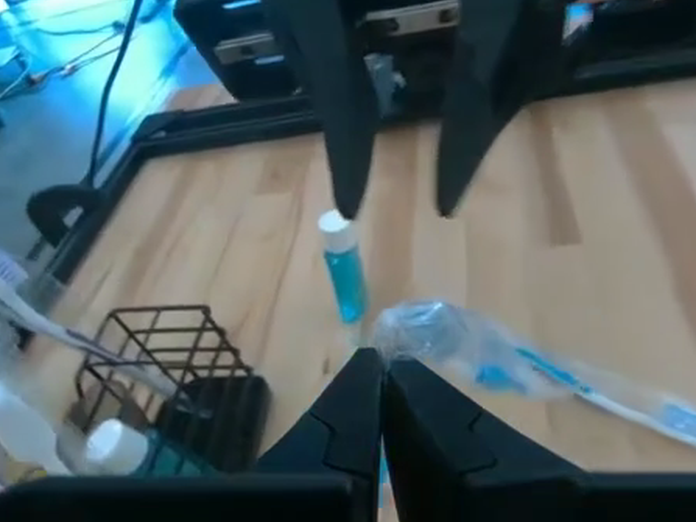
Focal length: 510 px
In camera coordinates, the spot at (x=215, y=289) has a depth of 454 mm.
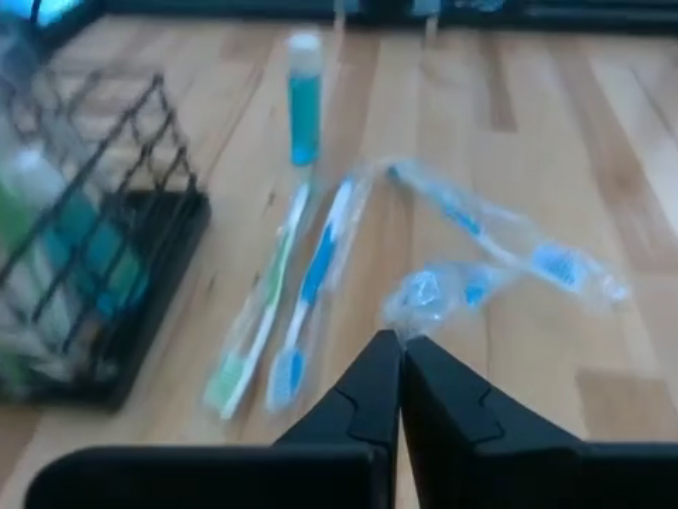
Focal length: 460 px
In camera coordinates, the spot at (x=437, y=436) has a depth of 72 mm.
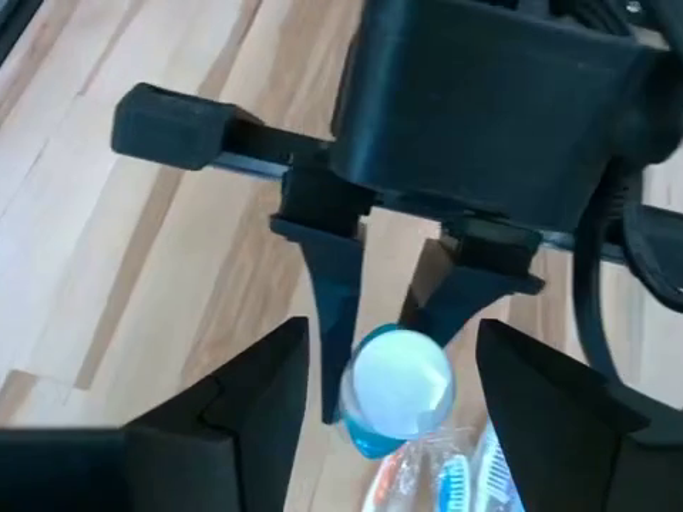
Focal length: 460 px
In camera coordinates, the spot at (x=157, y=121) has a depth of 128 mm.
